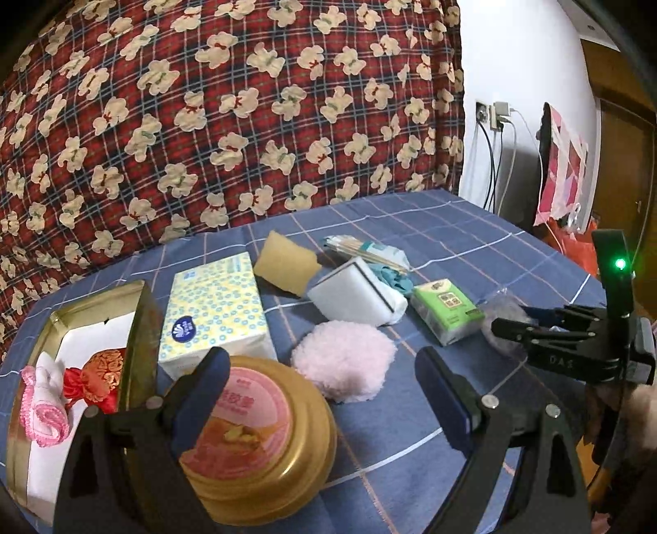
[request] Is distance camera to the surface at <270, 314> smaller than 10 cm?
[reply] no
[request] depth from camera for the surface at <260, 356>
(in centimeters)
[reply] 18.0 cm
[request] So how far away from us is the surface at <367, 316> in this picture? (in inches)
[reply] 8.0 in
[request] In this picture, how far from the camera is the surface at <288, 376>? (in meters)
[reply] 0.144 m
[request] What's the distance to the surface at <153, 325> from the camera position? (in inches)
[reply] 8.9 in
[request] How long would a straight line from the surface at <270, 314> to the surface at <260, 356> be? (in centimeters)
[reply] 8.0 cm
